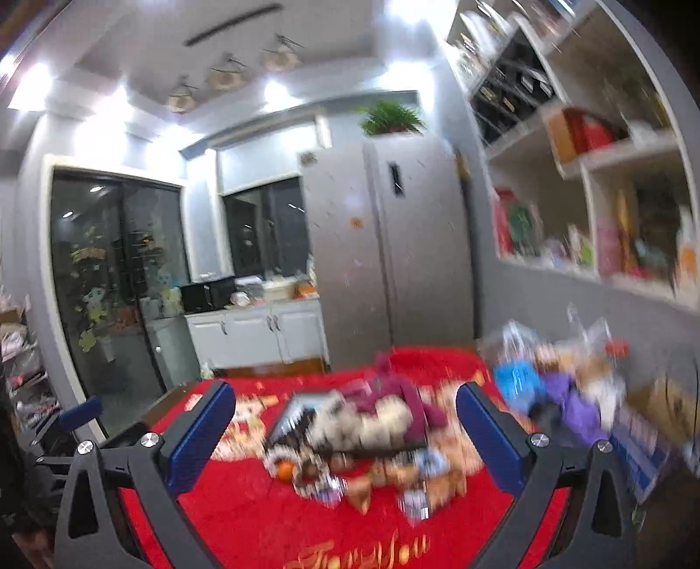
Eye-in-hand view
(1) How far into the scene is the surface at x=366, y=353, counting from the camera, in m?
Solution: Around 1.60m.
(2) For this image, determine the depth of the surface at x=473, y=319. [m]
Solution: The depth is 1.47m.
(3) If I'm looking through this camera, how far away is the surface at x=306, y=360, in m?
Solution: Approximately 0.93m.
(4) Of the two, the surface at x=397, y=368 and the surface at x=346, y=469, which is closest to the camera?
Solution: The surface at x=346, y=469 is in front.
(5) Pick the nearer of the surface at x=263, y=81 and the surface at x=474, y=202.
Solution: Should be the surface at x=474, y=202.
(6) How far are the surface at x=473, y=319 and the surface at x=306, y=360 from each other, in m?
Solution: Around 1.05m.
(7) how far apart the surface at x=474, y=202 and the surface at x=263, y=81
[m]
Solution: My estimate is 1.88m.
